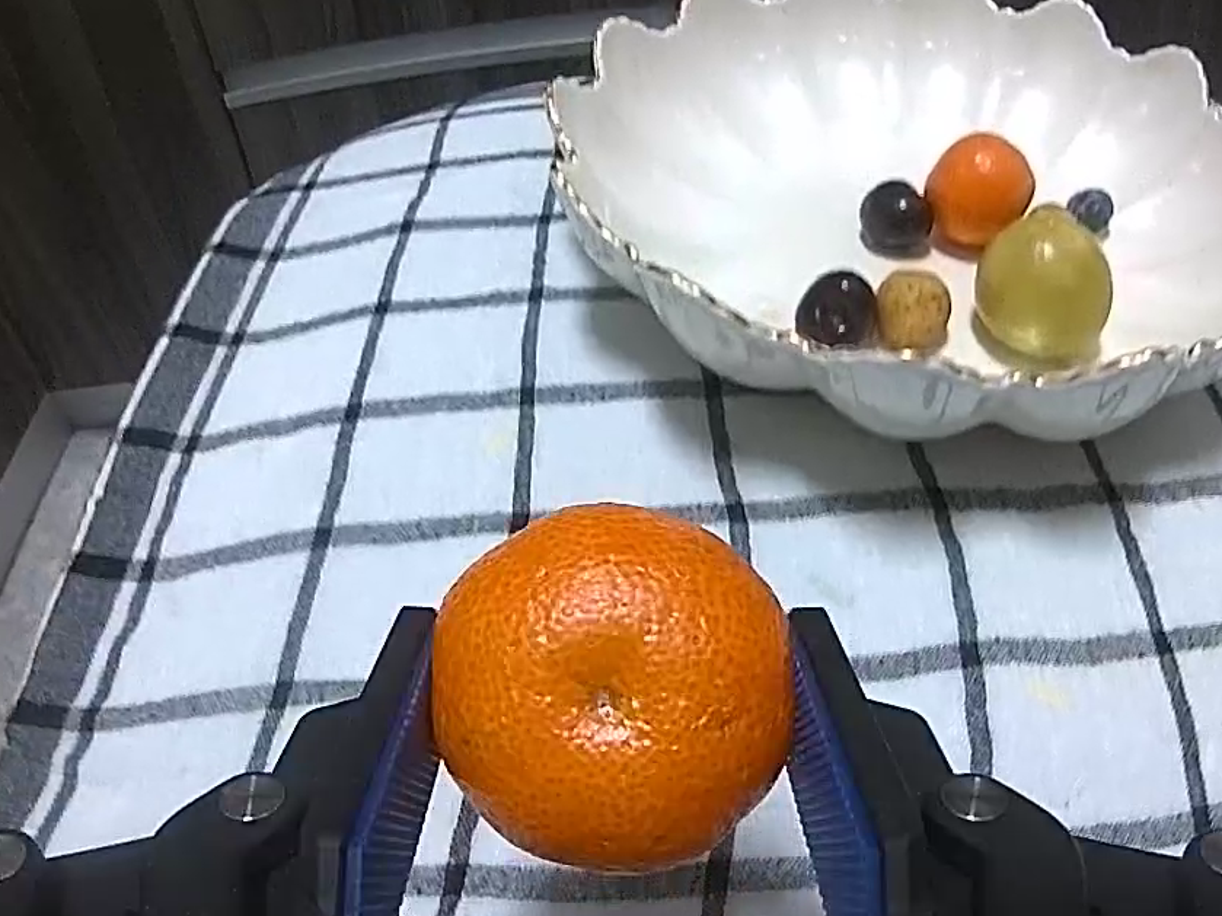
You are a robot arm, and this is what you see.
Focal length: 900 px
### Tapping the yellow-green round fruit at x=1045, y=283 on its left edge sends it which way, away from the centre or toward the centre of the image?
Away from the centre

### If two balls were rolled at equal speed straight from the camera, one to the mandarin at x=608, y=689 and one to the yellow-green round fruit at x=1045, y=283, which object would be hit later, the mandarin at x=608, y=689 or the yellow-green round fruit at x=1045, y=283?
The yellow-green round fruit

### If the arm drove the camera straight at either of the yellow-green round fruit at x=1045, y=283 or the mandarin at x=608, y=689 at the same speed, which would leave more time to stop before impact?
The yellow-green round fruit

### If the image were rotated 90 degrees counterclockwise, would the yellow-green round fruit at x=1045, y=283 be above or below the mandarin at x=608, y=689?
Above

